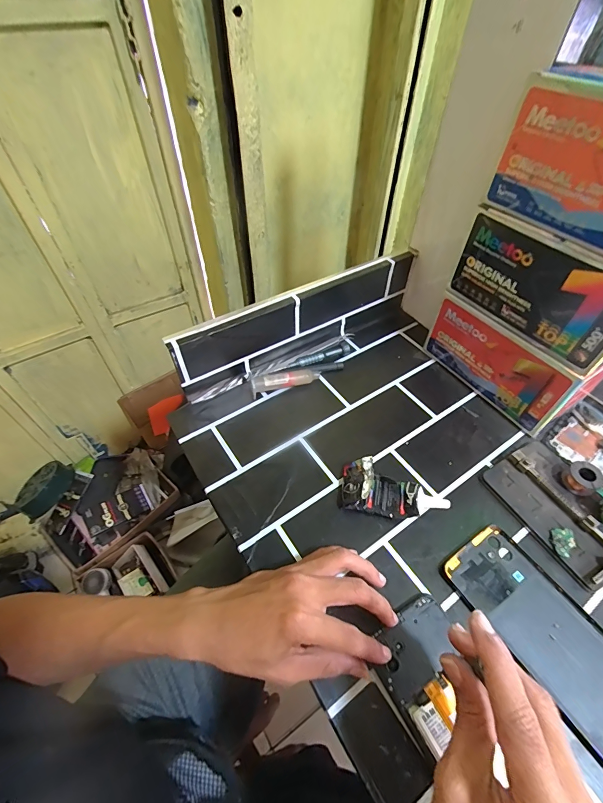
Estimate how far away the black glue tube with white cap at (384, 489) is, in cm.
36.0
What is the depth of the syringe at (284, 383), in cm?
45.0
